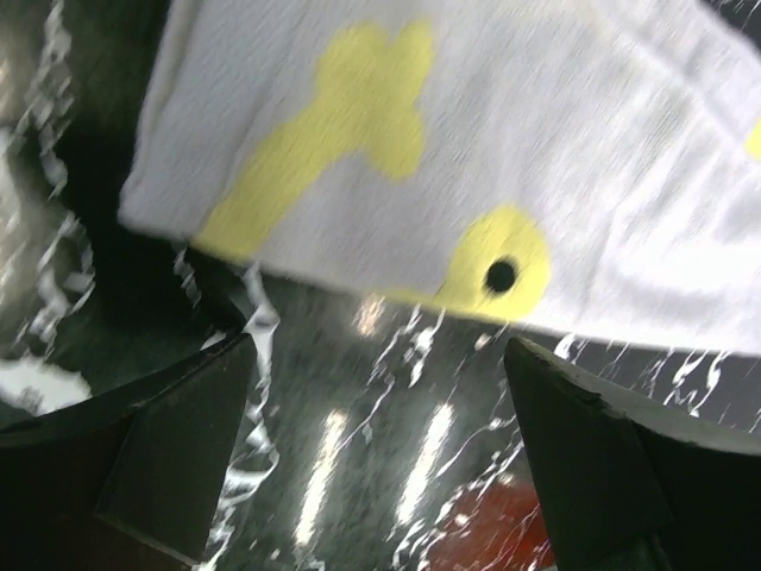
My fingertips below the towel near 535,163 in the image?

Yes.

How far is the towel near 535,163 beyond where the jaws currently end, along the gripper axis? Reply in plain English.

Ignoring sideways offset, the towel near 535,163 is ahead of the fingertips along the gripper's axis by 6 centimeters.

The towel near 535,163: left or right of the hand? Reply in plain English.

Measured against the claw, the towel near 535,163 lies right.

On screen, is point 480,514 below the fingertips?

Yes.

